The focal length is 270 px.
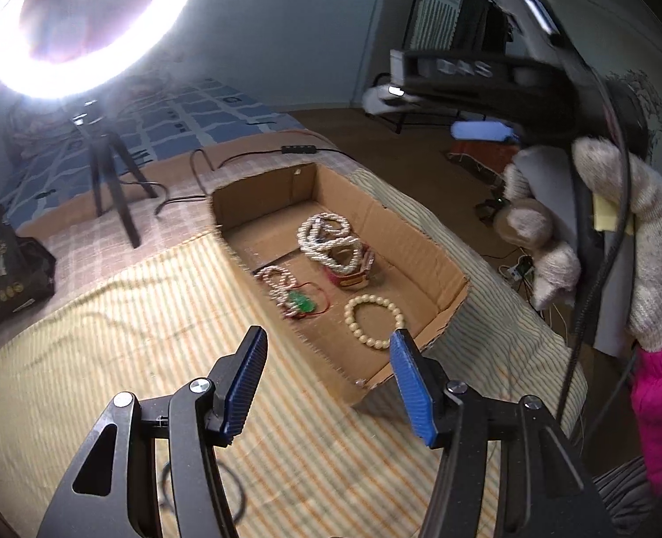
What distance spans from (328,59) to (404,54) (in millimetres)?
1970

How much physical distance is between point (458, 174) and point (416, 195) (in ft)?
1.645

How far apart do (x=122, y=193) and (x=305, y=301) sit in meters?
0.277

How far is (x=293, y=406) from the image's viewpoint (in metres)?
0.208

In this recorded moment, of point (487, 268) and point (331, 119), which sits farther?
point (331, 119)

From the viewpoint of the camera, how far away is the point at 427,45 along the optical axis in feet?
4.377

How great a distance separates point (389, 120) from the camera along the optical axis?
1.703 meters

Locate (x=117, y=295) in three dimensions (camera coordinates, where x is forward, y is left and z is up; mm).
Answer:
(234, 237, -31)

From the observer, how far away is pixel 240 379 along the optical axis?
0.265 feet

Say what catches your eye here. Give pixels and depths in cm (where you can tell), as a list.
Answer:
- cream bead bracelet [373,320]
- open cardboard box [419,245]: 29.2 cm
- red-brown watch [352,278]: 28.3 cm
- black tripod [109,174]: 24.1 cm
- green pendant [297,300]: 27.0 cm
- dark bag [3,271]

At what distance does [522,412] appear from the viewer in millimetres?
59

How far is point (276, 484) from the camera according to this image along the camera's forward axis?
0.529 feet

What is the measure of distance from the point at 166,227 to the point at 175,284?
10.8 centimetres

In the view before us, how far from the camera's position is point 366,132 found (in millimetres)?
1549

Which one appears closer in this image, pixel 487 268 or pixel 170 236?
pixel 170 236

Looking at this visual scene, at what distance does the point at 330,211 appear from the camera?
374mm

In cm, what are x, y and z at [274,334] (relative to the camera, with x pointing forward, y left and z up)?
(24.9, 5.3, -6.2)

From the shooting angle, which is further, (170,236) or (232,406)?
(170,236)
